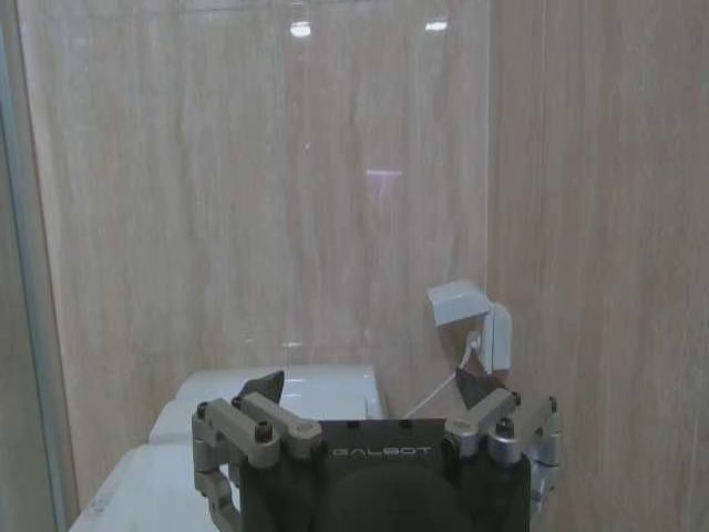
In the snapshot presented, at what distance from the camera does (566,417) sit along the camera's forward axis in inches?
20.23

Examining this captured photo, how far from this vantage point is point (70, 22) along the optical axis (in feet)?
2.758

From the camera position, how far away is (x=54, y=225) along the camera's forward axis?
33.71 inches

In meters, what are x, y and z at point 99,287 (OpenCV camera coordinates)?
(-0.629, 0.032, 0.868)

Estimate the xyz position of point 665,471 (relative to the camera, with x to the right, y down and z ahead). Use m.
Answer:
(0.300, 0.147, 0.342)

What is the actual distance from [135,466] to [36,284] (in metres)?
0.546

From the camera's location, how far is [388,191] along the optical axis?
2.703 feet

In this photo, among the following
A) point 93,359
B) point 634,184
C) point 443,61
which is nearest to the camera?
point 634,184

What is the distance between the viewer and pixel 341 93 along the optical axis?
31.69 inches

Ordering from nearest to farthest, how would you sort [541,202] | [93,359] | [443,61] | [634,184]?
1. [634,184]
2. [541,202]
3. [443,61]
4. [93,359]

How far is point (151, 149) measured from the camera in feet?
2.727

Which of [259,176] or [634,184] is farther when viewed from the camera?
[259,176]

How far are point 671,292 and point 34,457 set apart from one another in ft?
4.104

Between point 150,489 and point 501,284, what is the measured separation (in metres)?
0.687

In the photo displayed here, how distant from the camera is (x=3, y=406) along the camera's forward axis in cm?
80.4

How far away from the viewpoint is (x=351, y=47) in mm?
799

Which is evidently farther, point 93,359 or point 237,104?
point 93,359

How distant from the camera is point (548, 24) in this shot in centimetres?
55.1

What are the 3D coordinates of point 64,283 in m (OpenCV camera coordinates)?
(-0.714, 0.024, 0.869)

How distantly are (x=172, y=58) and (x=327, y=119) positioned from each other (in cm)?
37.4

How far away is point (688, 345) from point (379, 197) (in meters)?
0.593

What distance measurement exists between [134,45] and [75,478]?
829 millimetres
